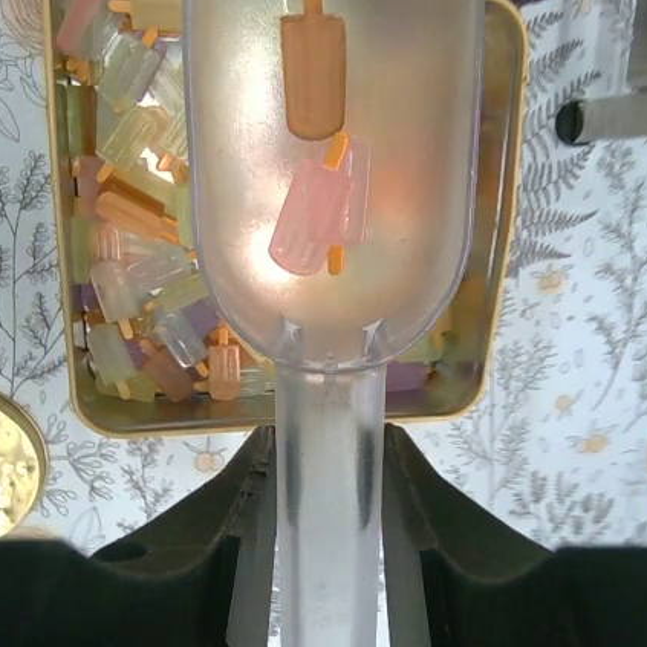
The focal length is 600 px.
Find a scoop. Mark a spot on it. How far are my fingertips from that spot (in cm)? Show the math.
Where the fingertips would meet: at (333, 439), depth ≈ 14.9 cm
Scoop: at (312, 37), depth ≈ 10.5 cm
Ahead = object depth − fingertip depth = 10.5 − 14.9 = -4.4 cm
Right of the fingertips ≈ -0.3 cm
Down from the fingertips ≈ -7.6 cm
Total distance = √(ahead² + right² + down²) = √((-4.4)² + (-0.3)² + (-7.6)²) = 8.8 cm
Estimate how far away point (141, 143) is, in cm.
25.1
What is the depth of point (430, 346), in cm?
31.9
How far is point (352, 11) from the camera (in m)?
0.105
